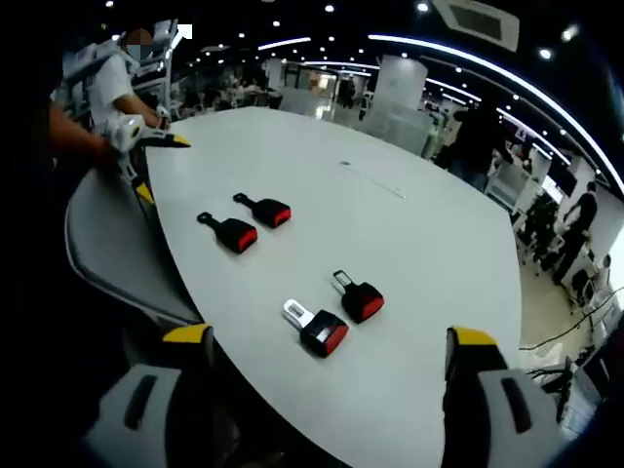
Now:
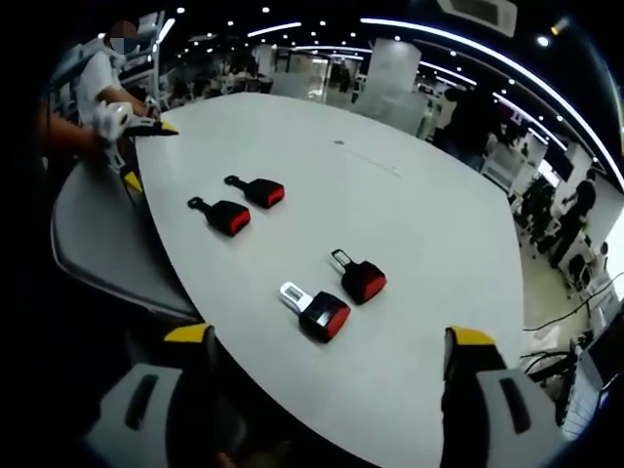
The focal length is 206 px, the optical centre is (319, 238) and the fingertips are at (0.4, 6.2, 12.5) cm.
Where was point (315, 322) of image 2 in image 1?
[314, 338]
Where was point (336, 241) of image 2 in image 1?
[339, 261]
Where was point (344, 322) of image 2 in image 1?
[342, 339]
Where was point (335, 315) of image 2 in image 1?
[334, 332]
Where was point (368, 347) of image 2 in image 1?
[364, 364]
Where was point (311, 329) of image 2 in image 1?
[311, 344]
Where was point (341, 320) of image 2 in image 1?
[340, 337]
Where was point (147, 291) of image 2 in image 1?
[158, 300]
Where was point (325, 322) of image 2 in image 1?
[324, 338]
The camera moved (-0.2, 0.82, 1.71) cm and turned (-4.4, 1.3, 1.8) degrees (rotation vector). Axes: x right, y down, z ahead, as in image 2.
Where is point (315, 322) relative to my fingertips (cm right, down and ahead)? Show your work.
Match in image 1: (314, 338)
Lens distortion: small
Corrected for the turn = (314, 338) rotated by (4.4, -1.3, -1.8) degrees = (312, 319)
Shift in x = 312 - 315 = -3 px, too small to triangulate
Depth ≈ 21.4 cm
Right of the camera ≈ -0.5 cm
Down from the camera ≈ 9.3 cm
Offset = (right, down, depth) - fingertips = (-0.5, 9.3, 21.4) - (0.4, 6.2, 12.5) = (-0.9, 3.1, 8.9) cm
Would the fingertips close on that exact spot? no
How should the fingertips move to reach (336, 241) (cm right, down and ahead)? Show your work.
Match in image 1: (339, 261)
Lens distortion: small
Corrected for the turn = (339, 261) rotated by (4.4, -1.3, -1.8) degrees = (335, 245)
Shift in y = 245 - 241 = 4 px, too small to triangulate
Depth ≈ 33.8 cm
Right of the camera = (x - centre x) × depth / focal length = (336 - 319) × 33.8 / 206 = 2.8 cm
Down from the camera = (y - centre y) × depth / focal length = (241 - 238) × 33.8 / 206 = 0.5 cm
Offset = (right, down, depth) - fingertips = (2.8, 0.5, 33.8) - (0.4, 6.2, 12.5) = (2.4, -5.7, 21.3) cm
Would the fingertips close on that exact spot? no
